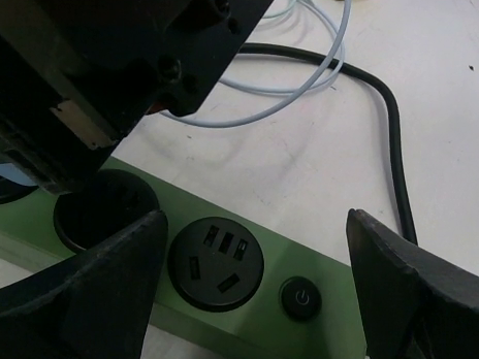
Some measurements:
Numbering them 1 and 2 from the left in this photo, which gets number 1, the empty socket or the power button @ (300,298)? -> the empty socket
Suppose I flip the picture like a mirror. Where does the power button @ (300,298) land relative to the empty socket: left or right? -> left
